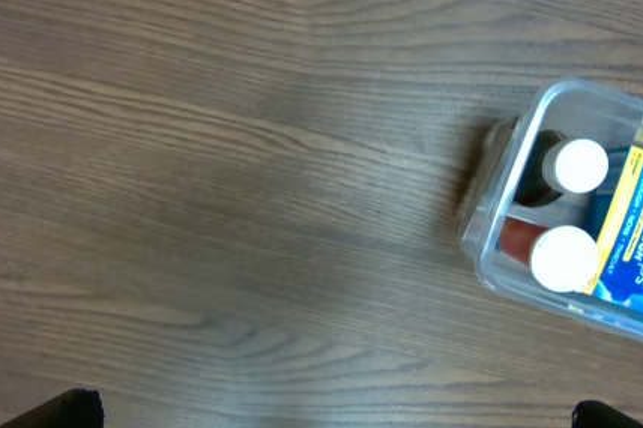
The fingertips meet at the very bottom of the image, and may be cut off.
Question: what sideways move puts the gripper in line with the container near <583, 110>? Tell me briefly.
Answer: Close to 0.156 metres right.

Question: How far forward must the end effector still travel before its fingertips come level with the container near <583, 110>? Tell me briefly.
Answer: The container near <583, 110> is 0.238 metres ahead.

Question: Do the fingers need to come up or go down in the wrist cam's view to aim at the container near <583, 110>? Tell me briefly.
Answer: Move up in the image.

